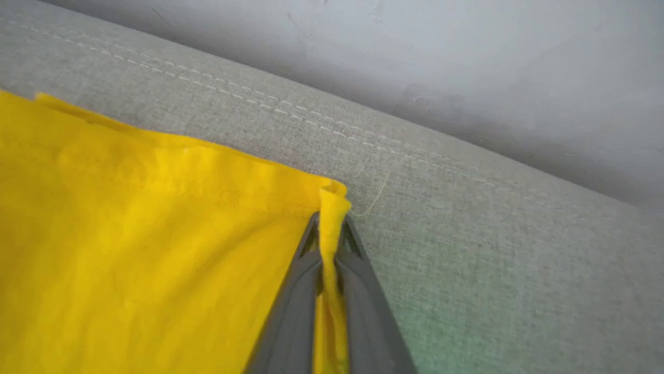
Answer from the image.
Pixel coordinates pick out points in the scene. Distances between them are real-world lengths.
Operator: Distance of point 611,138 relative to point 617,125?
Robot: 1.5 centimeters
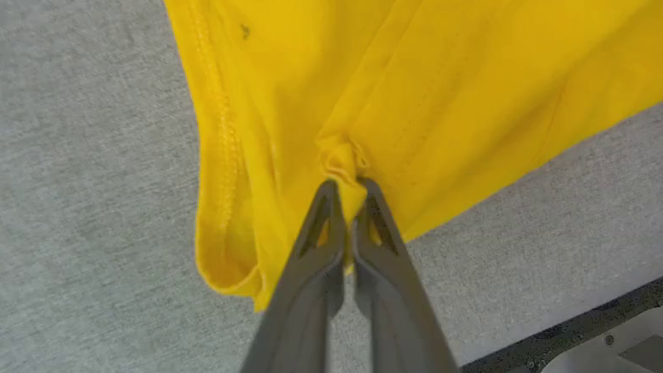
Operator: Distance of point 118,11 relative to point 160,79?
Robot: 2.3 centimeters
